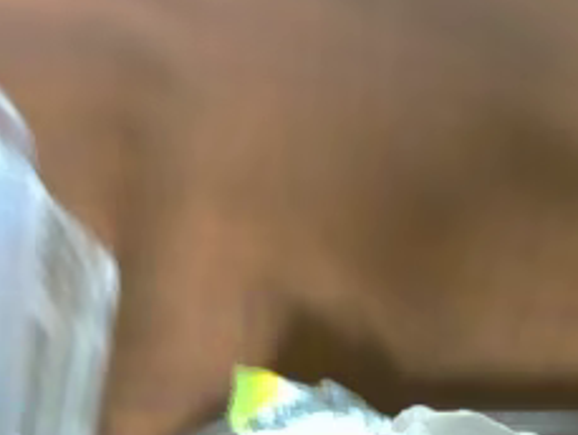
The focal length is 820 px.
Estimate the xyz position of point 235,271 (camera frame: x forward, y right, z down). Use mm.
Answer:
(294, -17, 19)

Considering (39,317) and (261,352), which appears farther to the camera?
(261,352)

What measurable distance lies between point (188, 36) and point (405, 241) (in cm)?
11.8

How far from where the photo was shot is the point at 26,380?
22.1 centimetres

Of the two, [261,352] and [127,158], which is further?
[127,158]

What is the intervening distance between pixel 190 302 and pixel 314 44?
10.9 centimetres

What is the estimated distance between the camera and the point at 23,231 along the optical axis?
0.211 meters

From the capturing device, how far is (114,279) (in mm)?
296

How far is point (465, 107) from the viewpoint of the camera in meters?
0.303

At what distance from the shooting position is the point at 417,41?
0.315 m

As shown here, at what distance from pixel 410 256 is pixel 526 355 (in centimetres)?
5.3

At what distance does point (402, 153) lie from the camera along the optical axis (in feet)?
0.985

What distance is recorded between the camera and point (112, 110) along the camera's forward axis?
0.325 metres

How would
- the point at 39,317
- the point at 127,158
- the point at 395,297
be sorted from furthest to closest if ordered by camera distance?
the point at 127,158 → the point at 395,297 → the point at 39,317

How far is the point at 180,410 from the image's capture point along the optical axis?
0.280m

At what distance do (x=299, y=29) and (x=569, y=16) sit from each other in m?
0.105

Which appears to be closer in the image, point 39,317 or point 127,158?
point 39,317

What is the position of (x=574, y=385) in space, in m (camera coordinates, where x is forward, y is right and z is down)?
(0.260, 0.095, 0.056)

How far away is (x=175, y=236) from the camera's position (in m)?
0.303

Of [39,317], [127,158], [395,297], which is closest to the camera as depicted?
[39,317]

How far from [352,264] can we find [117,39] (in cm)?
12.9

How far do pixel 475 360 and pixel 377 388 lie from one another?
1.35 inches

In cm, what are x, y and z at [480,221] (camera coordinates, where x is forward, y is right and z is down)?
(28.6, 6.9, 0.1)
